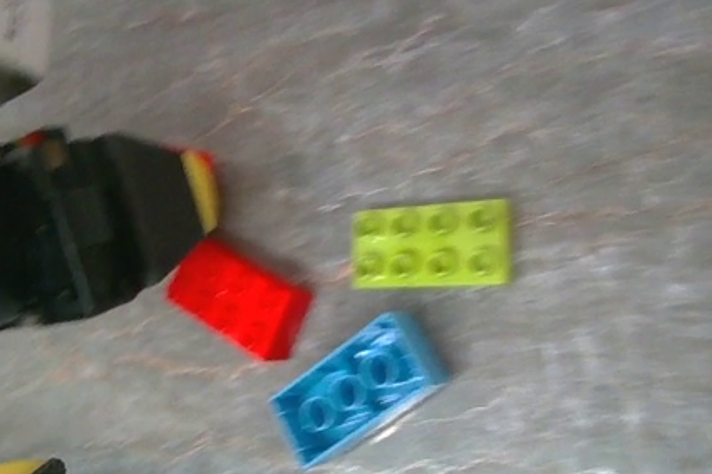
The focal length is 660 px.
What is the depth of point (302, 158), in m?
0.298
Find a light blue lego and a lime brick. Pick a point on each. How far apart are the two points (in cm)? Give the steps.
Light blue lego: at (387, 367), depth ≈ 24.9 cm
Lime brick: at (446, 245), depth ≈ 25.0 cm
Difference across the image ≈ 5.1 cm
Depth difference = 25.0 - 24.9 = 0.1 cm
Distance = sqrt(difference across the image^2 + depth difference^2) = sqrt(5.1^2 + 0.1^2) = 5.1 cm
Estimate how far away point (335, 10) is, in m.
0.299
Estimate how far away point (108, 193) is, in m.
0.244
